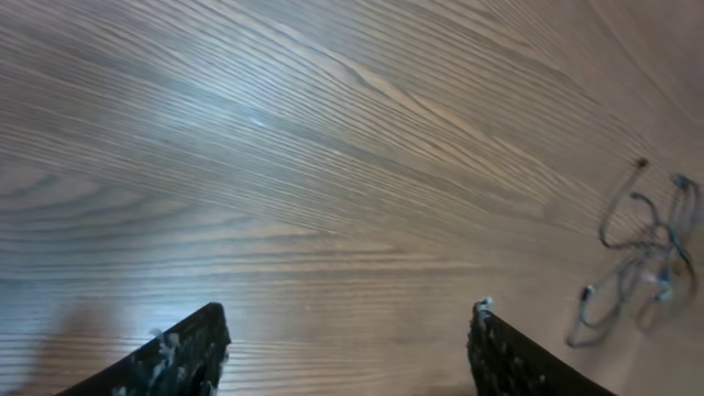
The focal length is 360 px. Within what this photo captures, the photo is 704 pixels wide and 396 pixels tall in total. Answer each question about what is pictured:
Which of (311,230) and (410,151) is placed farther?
(410,151)

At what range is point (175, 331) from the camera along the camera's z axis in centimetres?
7.4

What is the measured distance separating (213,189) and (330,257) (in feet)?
0.447

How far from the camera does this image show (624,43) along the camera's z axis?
0.533 m

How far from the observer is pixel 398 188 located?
0.393 m

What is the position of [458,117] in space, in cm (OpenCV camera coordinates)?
(12.1, -9.4, 41.1)

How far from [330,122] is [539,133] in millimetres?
312

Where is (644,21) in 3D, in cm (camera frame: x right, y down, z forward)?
(44.8, -27.3, 54.5)

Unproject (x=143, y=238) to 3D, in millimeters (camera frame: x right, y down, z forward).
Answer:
(-168, 32, 284)

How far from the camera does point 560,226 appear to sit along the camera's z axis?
1.833 ft

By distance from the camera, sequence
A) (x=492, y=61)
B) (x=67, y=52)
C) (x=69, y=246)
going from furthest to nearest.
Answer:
(x=492, y=61)
(x=69, y=246)
(x=67, y=52)

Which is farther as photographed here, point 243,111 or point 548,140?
point 548,140

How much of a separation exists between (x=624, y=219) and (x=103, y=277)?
79.1 centimetres

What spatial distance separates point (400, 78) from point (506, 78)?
0.157 metres

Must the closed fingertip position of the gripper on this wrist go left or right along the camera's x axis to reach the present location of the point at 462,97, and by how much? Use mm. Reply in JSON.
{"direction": "right", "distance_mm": 126}

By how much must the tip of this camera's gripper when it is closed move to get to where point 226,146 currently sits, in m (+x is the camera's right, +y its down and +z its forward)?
(-0.105, -0.077, 0.203)

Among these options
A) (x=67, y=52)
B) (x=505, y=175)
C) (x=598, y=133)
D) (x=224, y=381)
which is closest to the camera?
(x=67, y=52)

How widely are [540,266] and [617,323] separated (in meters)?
0.356

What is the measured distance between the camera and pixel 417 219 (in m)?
0.416

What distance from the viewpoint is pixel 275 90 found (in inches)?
12.10

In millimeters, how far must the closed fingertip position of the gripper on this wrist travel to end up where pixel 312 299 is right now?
290

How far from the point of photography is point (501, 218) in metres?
0.487

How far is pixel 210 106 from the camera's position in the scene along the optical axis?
28.6 cm

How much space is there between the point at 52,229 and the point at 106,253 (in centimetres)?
3.8

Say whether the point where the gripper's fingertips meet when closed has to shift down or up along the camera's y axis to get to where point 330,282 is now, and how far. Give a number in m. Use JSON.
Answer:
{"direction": "down", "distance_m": 0.055}

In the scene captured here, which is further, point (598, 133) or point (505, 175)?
point (598, 133)

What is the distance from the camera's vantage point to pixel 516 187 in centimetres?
48.7
